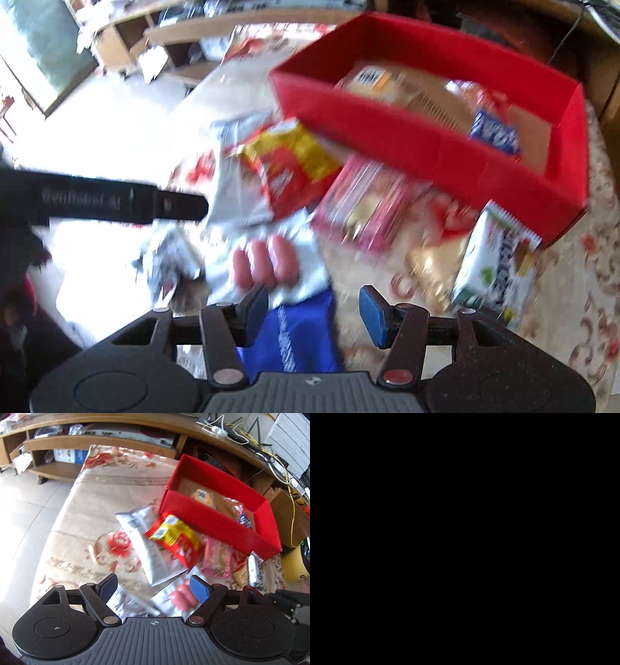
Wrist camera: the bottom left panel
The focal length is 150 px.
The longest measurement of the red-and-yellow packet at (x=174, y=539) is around four inches.
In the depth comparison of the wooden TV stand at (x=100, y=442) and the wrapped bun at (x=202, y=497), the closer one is the wrapped bun.
